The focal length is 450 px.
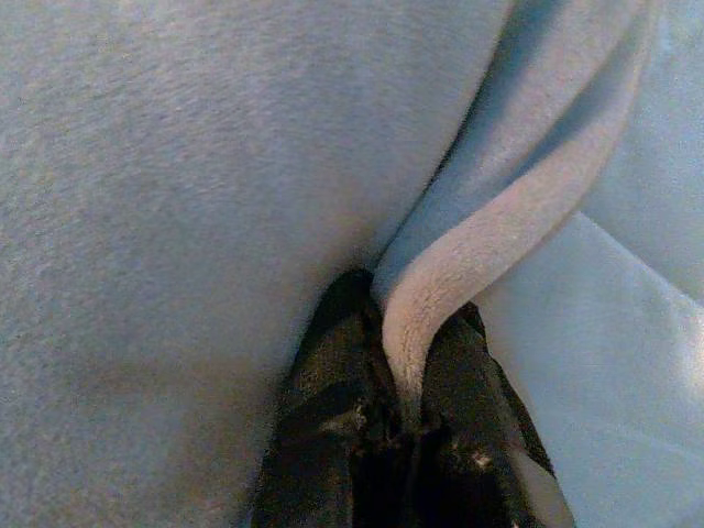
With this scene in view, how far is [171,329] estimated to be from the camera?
0.063 meters

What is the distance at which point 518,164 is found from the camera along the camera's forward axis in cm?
7.4

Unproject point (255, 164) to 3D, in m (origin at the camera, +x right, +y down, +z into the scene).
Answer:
(-0.013, -0.013, 0.061)

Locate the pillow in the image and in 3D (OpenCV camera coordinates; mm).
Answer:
[507, 220], at (24, -6, 70)

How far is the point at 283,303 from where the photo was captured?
2.91 inches

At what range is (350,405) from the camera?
5.9 cm

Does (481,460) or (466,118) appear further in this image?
(466,118)

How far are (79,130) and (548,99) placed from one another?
2.78 inches

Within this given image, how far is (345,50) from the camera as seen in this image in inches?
2.41

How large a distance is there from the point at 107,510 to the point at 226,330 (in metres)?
0.029

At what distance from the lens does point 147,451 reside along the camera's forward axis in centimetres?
6.5

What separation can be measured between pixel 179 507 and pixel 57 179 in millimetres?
50

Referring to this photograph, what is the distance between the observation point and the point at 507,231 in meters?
0.070

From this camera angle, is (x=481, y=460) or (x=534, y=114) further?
(x=534, y=114)

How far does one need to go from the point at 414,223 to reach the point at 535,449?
1.57 inches

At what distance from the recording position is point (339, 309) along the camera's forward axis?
7.3 cm

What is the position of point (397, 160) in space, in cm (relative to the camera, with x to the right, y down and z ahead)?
(0.7, -1.6, 7.3)
